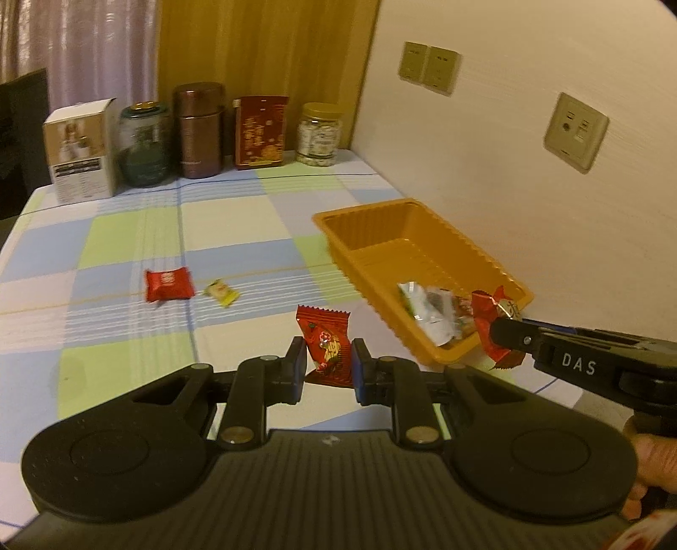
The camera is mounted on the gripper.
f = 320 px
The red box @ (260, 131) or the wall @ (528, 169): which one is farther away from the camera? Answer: red box
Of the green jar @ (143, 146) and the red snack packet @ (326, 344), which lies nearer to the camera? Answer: red snack packet
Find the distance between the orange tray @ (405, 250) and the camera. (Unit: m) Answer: 0.521
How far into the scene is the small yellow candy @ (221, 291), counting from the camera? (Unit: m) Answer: 0.389
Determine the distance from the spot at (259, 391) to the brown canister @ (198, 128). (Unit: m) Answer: 0.610
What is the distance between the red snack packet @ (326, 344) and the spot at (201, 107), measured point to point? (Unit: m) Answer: 0.571
